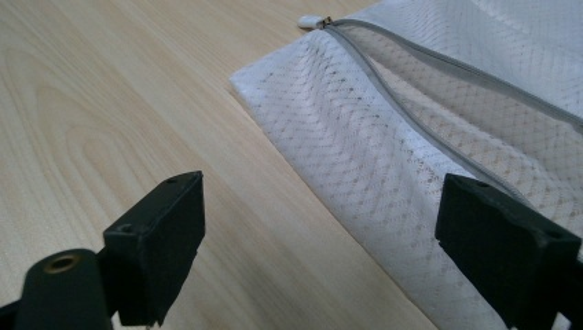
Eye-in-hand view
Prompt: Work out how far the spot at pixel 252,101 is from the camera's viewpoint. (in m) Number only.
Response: 0.160

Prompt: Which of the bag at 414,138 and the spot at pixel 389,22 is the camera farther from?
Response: spot at pixel 389,22

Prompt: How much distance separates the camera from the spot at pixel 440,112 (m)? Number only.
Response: 0.161

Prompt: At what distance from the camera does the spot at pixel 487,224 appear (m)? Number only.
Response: 0.073

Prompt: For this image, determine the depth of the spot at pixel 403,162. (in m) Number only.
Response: 0.139

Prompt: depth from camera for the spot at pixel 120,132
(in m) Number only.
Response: 0.150

